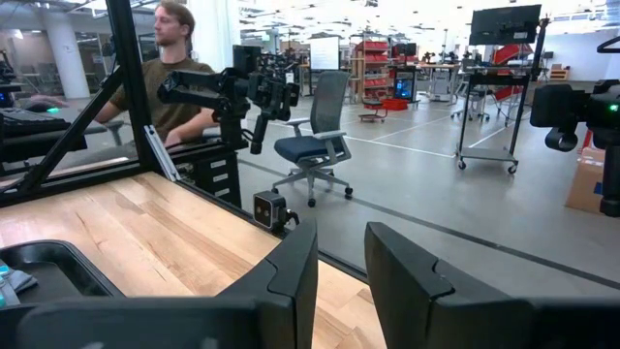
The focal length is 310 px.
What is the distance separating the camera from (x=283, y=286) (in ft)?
0.202

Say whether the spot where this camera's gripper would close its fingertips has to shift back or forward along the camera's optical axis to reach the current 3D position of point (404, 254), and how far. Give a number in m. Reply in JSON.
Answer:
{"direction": "back", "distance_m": 0.032}

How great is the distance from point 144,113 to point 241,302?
0.758 meters

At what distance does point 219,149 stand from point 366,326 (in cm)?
65.0

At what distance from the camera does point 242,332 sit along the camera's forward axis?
0.036 metres

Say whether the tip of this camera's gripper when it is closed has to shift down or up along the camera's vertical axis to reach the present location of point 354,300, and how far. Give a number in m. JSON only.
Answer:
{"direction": "down", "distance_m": 0.114}

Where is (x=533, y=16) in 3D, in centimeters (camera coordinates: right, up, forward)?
(174.8, 126.8, 245.8)

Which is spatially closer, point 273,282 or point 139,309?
point 139,309

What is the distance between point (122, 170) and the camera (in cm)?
68.2

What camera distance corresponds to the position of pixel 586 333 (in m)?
0.036

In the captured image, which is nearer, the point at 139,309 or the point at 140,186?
the point at 139,309

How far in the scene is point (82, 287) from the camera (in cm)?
34.6

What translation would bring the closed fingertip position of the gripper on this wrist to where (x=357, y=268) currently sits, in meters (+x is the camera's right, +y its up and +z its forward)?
(0.046, -0.094, 0.280)

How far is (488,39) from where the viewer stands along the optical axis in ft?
8.640

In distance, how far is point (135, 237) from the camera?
1.494ft

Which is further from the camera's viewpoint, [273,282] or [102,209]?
[102,209]

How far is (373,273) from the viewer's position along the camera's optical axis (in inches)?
3.69

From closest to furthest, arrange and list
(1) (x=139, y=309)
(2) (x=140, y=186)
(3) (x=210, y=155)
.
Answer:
(1) (x=139, y=309), (2) (x=140, y=186), (3) (x=210, y=155)

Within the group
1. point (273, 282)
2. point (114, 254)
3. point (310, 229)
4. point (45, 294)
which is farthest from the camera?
point (114, 254)

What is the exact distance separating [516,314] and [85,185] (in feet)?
2.539

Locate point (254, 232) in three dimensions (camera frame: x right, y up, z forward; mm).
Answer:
(-87, -82, 469)

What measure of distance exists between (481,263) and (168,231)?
1.647 meters

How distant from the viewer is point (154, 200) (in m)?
0.575

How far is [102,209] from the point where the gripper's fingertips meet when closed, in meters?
0.573

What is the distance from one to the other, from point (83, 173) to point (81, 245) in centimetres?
29.6

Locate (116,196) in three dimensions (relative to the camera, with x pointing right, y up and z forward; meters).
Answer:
(-0.372, -0.037, 0.591)

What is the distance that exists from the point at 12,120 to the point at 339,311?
0.997 metres
